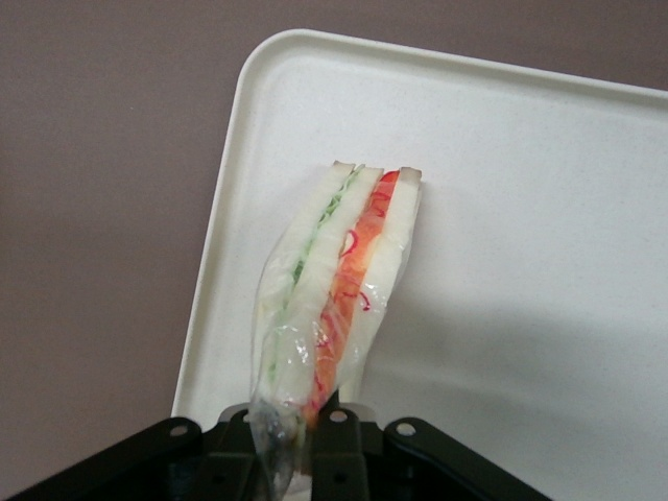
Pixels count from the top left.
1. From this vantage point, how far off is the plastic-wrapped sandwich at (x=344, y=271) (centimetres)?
16.0 centimetres
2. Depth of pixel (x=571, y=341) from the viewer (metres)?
0.212 metres
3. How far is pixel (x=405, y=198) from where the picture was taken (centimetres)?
18.8 centimetres
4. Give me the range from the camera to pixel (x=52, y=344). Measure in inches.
10.6 inches
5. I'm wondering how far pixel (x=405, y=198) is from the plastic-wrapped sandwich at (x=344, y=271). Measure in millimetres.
52 millimetres
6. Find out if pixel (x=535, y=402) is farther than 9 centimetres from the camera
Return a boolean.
true
